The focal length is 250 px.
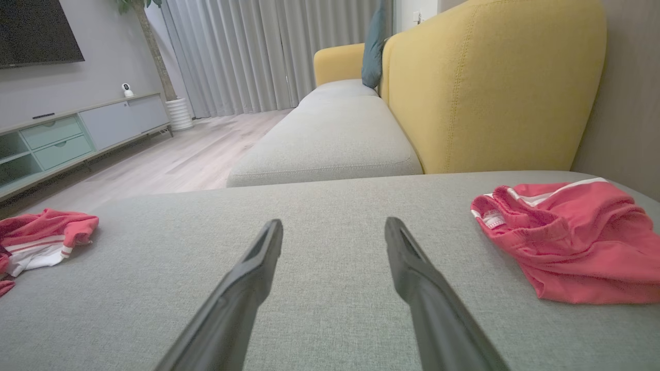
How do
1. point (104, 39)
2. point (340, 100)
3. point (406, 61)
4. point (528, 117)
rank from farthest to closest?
point (104, 39) > point (340, 100) > point (406, 61) > point (528, 117)

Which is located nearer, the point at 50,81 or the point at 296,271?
the point at 296,271

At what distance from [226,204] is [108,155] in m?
3.023

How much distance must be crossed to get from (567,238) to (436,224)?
5.13 inches

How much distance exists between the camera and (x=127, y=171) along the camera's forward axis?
6.615 ft

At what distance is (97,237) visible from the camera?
41.0cm

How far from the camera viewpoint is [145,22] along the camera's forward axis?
2.737m

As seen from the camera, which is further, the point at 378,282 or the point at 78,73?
the point at 78,73

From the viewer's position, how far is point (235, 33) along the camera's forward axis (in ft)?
10.893

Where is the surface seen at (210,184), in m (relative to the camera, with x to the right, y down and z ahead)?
(-0.736, -0.133, 1.552)

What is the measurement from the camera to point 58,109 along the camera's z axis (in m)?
2.043

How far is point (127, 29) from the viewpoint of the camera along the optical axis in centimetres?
270.4

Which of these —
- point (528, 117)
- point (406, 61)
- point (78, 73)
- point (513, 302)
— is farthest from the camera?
point (78, 73)

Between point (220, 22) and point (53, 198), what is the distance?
2889mm

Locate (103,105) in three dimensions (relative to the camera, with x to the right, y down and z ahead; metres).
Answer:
(-1.949, -0.864, 2.099)

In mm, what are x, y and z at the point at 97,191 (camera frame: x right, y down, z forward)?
(-1600, -99, 1688)

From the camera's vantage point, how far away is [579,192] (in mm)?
281

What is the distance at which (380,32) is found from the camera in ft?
5.329

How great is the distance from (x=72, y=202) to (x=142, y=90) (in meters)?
1.955

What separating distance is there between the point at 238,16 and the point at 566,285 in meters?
4.182

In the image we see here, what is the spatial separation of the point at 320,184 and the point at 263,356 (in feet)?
1.101

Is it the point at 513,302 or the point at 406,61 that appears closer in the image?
the point at 513,302

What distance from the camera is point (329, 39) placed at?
3294mm
